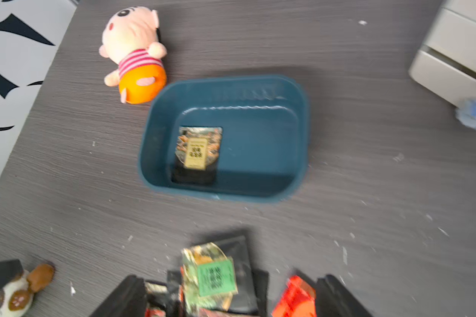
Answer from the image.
To reach the green label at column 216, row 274, which way would the puffier red sachet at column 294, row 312 need to slide across the image, right or left?
left
Does a forward move of 0.12 m take the gripper's fingertips past the green label? Reply YES or NO.
NO
